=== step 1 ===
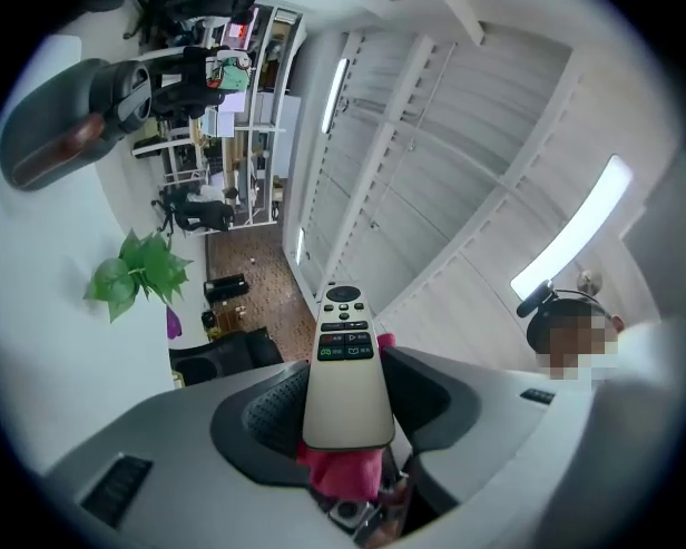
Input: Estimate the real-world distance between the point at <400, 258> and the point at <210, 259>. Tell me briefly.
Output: Estimated: 5.1 metres.
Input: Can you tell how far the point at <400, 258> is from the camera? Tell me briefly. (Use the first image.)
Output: About 2.2 metres from the camera.
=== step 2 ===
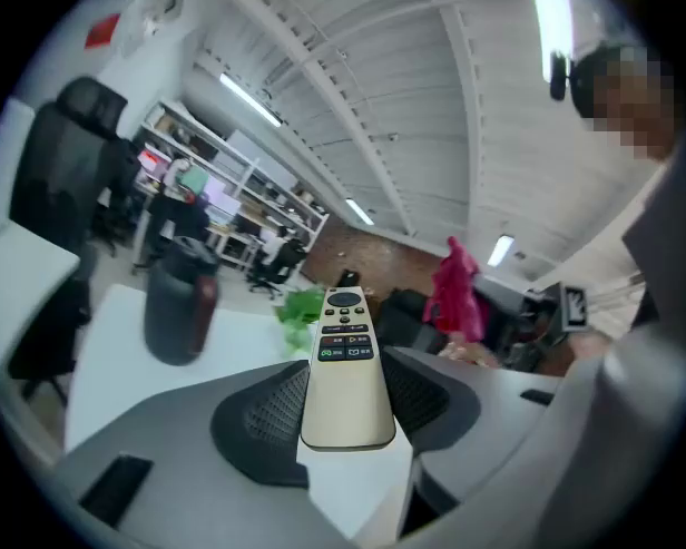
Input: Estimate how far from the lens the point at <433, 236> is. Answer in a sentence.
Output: The point at <433, 236> sits about 4.0 metres away.
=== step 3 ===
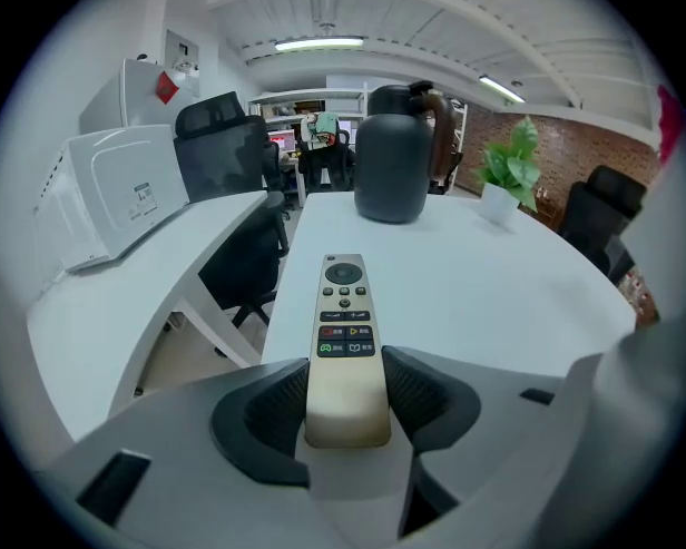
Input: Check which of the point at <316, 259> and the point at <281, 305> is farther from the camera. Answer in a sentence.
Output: The point at <316, 259> lies farther out.
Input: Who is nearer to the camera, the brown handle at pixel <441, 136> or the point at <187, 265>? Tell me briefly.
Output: Closer: the brown handle at pixel <441, 136>
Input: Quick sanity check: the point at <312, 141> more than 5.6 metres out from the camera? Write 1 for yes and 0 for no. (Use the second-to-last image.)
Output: 0
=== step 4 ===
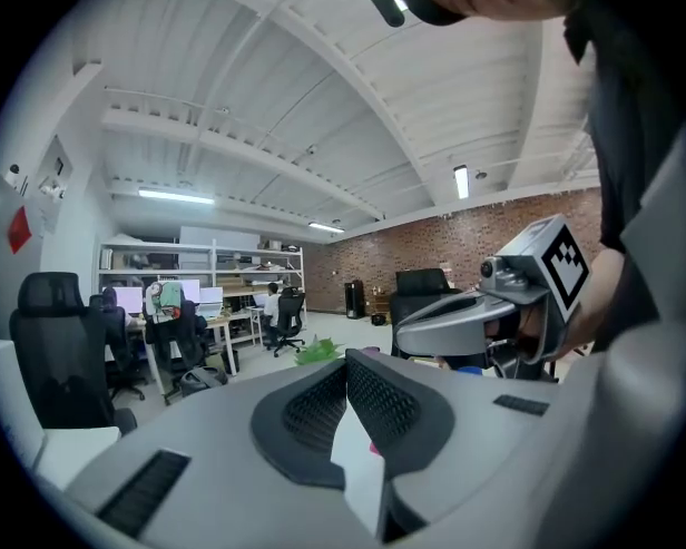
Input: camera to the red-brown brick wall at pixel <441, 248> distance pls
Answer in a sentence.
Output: The red-brown brick wall at pixel <441, 248> sits about 3.7 metres away.
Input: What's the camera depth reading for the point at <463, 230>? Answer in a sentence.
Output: The point at <463, 230> sits about 3.4 metres away.
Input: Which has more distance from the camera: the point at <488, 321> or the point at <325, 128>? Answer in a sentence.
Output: That would be the point at <325, 128>.
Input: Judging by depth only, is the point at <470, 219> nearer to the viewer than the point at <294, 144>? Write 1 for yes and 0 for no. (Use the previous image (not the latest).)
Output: 1
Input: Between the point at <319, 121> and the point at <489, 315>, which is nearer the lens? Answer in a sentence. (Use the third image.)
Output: The point at <489, 315> is closer.
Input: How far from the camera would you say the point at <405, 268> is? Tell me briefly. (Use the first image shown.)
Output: 2.2 metres, roughly.
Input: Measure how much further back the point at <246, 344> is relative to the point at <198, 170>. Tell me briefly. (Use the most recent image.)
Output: Roughly 1.0 metres farther from the camera.
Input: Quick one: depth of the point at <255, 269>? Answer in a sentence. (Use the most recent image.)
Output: The point at <255, 269> sits about 3.1 metres away.
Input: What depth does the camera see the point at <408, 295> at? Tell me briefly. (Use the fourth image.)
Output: Depth: 1.1 metres.
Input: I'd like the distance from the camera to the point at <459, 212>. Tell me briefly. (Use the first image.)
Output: Maybe 1.4 metres.
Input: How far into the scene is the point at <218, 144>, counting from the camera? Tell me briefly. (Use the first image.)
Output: About 2.1 metres from the camera.
